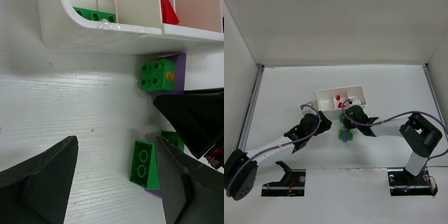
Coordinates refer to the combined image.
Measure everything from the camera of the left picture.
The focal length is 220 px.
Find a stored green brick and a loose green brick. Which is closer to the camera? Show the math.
Stored green brick: pixel (93, 15), depth ≈ 20.1 cm
Loose green brick: pixel (143, 164), depth ≈ 23.7 cm
Comparison: 20.1 < 23.7
Closer to the camera: stored green brick
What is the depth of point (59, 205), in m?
0.11
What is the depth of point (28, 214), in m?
0.07
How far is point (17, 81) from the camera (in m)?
0.18
